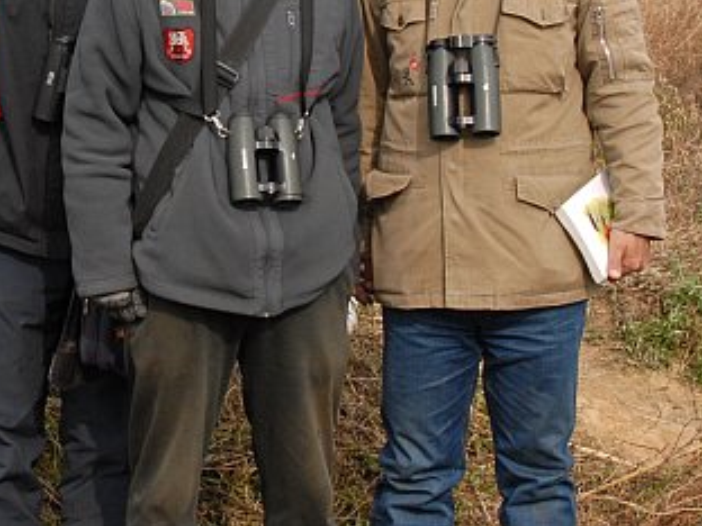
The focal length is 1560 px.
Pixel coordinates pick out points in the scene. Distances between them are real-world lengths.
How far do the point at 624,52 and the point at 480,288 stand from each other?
0.59 meters

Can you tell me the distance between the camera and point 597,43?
3329 mm

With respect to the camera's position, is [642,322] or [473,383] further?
[642,322]

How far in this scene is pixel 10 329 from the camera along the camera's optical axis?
3.45 metres

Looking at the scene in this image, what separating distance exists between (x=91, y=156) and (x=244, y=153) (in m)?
0.31

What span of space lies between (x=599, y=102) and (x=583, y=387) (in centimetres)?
220

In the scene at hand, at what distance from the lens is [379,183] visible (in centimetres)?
339

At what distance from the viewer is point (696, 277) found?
5.99 m

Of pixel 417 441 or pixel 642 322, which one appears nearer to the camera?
pixel 417 441

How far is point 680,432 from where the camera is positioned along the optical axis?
4.68m

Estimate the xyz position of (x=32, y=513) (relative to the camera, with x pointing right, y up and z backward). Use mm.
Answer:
(-738, -580, -3626)

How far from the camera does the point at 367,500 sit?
436 cm

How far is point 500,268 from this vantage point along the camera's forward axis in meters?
3.28

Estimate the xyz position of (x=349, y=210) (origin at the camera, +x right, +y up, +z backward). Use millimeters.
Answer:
(-3, 109, -3203)

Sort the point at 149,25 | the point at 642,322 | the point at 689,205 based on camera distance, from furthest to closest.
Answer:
the point at 689,205 → the point at 642,322 → the point at 149,25

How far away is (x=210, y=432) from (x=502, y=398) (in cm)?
66

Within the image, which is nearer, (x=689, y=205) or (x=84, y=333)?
(x=84, y=333)

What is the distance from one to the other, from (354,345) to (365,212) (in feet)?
5.25

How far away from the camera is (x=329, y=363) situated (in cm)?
319

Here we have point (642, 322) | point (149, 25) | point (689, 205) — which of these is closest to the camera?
point (149, 25)

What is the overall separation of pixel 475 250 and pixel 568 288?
214 mm

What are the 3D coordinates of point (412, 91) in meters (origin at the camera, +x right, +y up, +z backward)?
(0.13, 0.37, -3.37)

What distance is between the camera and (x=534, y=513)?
347 cm
